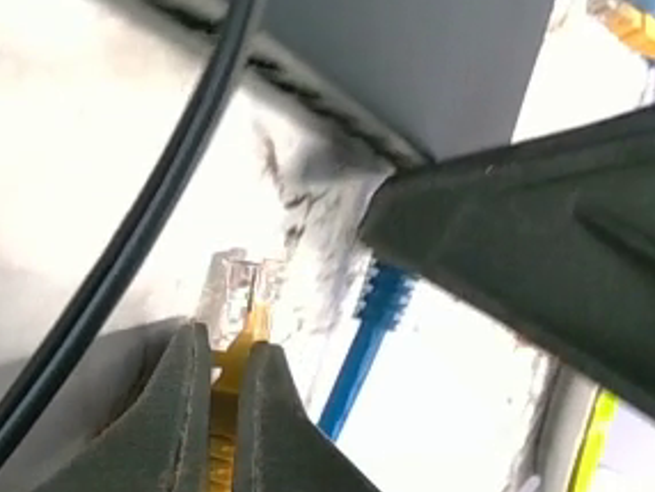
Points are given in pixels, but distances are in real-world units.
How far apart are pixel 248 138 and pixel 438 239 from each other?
0.121 feet

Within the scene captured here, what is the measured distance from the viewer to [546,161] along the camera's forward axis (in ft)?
0.497

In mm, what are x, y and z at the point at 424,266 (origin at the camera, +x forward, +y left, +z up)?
(157, -17, -4)

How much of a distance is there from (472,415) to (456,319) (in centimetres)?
8.6

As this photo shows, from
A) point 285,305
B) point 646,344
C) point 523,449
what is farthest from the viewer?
point 523,449

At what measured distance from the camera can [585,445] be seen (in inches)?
21.31

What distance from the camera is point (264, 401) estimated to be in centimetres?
11.1

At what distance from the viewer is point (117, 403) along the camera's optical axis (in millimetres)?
137

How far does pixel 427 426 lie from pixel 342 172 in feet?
0.492

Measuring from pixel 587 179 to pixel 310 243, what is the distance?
5.9 centimetres

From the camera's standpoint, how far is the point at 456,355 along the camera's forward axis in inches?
12.74

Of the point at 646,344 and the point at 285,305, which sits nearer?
the point at 646,344

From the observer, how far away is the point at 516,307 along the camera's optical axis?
159mm

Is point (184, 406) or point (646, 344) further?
point (646, 344)

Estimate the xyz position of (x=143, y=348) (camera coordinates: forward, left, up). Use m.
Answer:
(0.140, 0.029, -0.016)

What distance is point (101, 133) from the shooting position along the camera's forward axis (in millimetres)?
116

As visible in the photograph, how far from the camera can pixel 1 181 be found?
103 millimetres

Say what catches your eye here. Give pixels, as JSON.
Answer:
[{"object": "yellow cable", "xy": [223, 422]}]
